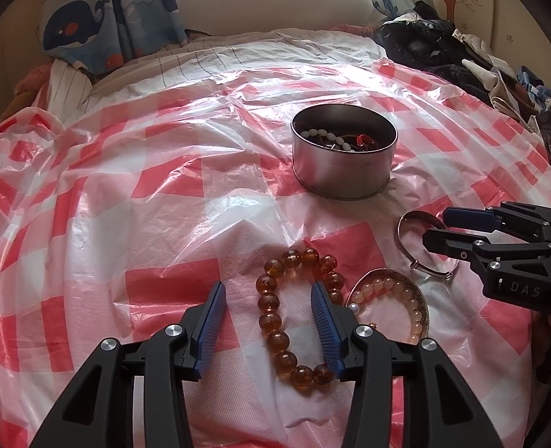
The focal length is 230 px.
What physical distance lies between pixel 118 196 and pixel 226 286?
0.351ft

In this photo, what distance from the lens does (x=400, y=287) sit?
13.4 centimetres

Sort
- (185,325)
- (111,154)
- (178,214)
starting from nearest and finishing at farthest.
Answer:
(185,325)
(178,214)
(111,154)

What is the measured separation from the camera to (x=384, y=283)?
0.14m

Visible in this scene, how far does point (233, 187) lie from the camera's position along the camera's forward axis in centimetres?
17.7

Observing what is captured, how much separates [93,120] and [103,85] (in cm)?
33.5

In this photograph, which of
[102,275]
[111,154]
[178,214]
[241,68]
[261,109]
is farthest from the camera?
[241,68]

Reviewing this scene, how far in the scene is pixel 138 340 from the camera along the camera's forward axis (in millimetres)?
92

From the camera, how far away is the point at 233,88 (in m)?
0.34

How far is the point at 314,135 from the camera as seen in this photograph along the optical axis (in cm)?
22.1

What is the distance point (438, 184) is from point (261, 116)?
22.4cm

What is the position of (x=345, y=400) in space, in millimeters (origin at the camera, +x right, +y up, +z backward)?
(38, -91, -88)

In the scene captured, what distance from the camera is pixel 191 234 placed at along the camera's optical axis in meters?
0.13

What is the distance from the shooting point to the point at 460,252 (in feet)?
0.37

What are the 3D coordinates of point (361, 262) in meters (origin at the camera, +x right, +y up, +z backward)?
(0.058, -0.026, -0.145)

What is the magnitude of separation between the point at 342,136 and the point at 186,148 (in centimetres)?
16.0

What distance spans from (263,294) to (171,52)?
0.83 m

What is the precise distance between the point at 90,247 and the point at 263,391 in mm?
139

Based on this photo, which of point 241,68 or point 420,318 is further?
point 241,68

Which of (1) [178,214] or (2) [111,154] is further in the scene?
(2) [111,154]

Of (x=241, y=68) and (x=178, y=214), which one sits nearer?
(x=178, y=214)

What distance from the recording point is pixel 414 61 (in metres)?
0.52

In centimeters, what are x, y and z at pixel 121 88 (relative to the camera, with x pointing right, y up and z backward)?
(-42.5, 38.5, -44.4)
